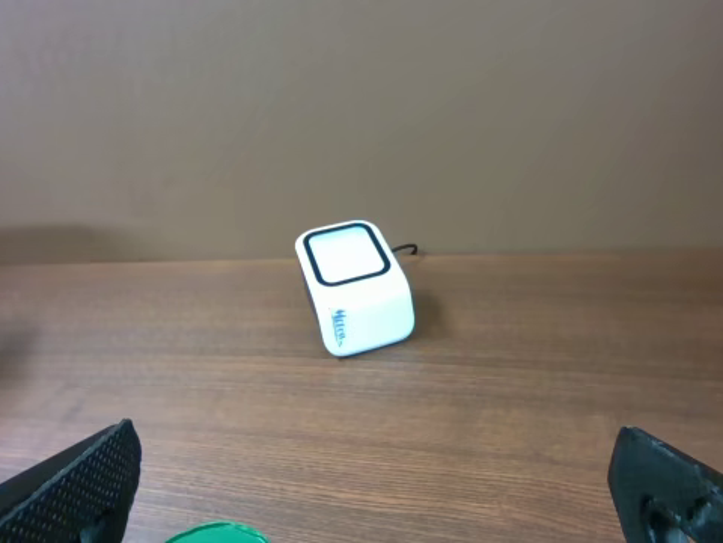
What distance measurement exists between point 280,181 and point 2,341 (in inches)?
14.76

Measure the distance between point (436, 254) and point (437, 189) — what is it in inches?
3.44

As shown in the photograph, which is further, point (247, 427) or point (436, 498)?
point (247, 427)

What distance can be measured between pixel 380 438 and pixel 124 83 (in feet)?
1.81

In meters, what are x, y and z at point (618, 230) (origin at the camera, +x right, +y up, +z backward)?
(0.303, 0.049, -0.565)

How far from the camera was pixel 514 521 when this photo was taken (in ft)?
0.92

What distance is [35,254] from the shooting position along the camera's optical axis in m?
0.80

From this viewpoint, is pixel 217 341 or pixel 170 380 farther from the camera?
pixel 217 341

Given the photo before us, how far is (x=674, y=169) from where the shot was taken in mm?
521

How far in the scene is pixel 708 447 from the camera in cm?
30.5

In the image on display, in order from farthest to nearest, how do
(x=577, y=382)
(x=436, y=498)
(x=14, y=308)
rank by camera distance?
1. (x=14, y=308)
2. (x=577, y=382)
3. (x=436, y=498)

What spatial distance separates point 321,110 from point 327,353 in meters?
0.29

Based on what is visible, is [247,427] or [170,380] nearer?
[247,427]

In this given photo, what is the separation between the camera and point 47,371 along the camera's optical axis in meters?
0.50

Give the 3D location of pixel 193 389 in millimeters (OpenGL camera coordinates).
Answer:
(-149, -105, -438)

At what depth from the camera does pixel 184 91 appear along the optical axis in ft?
2.01

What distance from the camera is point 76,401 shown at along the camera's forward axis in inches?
17.59

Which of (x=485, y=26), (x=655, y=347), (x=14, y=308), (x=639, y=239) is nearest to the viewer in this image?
(x=655, y=347)

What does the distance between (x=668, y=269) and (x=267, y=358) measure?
43.1cm

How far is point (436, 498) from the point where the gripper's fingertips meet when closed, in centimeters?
23.5

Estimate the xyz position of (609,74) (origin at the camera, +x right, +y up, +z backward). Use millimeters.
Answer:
(256, 203, -494)

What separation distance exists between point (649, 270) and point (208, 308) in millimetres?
498

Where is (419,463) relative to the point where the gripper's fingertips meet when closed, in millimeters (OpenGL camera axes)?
(37, -95, -233)

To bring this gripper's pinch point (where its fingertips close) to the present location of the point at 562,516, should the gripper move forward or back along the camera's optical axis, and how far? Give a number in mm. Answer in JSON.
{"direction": "forward", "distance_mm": 183}

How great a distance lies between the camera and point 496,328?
459 mm

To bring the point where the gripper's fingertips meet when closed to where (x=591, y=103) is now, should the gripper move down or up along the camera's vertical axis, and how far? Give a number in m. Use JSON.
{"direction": "up", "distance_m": 0.213}

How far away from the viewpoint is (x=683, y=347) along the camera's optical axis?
0.40 meters
